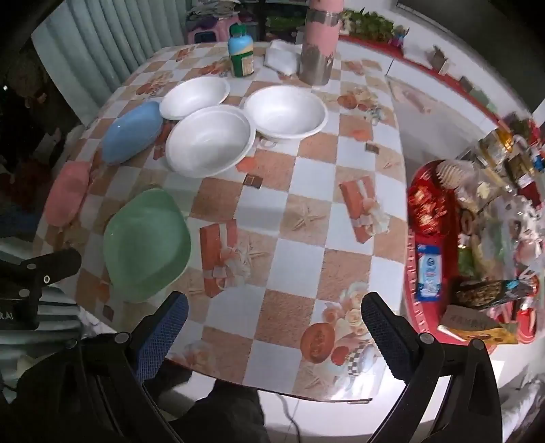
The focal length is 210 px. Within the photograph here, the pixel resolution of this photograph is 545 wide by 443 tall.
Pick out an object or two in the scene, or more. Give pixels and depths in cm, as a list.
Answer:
- red tray (413, 258): 45.6 cm
- green plate (146, 245): 25.8 cm

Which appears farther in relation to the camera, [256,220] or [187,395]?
[187,395]

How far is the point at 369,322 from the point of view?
9.1 cm

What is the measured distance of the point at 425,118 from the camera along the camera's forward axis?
1.118 m

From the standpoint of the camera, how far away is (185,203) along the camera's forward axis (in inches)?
10.99

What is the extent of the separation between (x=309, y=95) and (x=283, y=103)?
4.9 cm

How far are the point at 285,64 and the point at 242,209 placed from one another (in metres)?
0.360

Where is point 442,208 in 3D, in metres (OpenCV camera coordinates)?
(0.480, -0.071, 0.454)

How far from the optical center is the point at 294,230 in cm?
27.0

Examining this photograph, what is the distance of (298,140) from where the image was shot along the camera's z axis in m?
0.314

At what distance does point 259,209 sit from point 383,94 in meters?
0.404

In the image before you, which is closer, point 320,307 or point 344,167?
point 320,307

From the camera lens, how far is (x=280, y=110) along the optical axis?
0.323 metres

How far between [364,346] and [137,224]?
0.357 metres

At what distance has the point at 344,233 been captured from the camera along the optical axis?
0.265 meters

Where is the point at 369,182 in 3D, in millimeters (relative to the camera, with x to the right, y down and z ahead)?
(142, -76, 286)

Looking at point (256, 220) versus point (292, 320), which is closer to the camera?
point (292, 320)

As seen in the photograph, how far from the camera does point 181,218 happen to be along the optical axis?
0.250 m
